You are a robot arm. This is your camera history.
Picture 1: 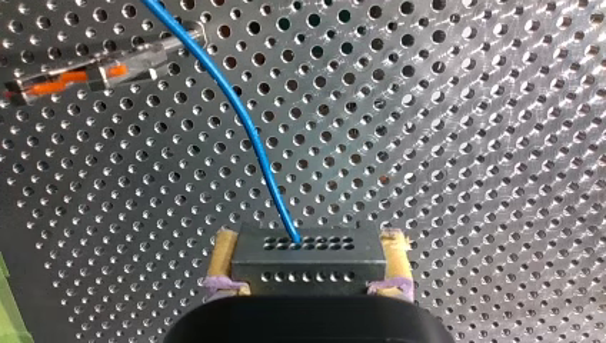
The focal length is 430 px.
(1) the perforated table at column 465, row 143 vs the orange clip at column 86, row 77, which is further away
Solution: The perforated table.
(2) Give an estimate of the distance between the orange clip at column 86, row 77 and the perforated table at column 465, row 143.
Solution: 25.9 centimetres.
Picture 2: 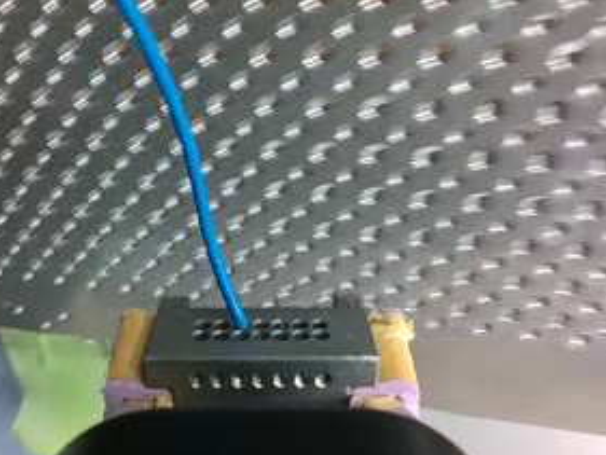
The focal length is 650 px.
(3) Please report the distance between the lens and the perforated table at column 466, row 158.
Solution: 24.6 centimetres.
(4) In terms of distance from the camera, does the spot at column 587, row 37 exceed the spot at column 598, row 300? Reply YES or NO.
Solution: NO.
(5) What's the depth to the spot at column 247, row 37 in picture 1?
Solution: 28.8 centimetres.
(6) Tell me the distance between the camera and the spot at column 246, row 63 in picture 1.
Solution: 29.5 centimetres.
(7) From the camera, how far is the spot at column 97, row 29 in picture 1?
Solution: 29.0 centimetres.
